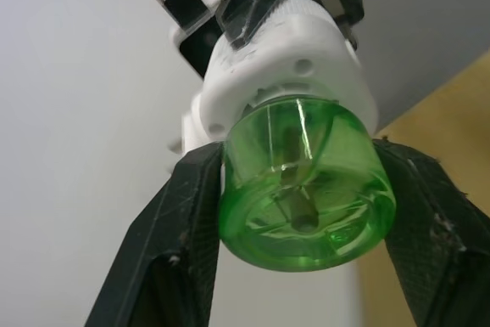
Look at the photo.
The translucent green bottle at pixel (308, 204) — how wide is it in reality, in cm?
Something like 3.7 cm.
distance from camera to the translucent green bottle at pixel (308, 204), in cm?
It's about 7.9 cm away.
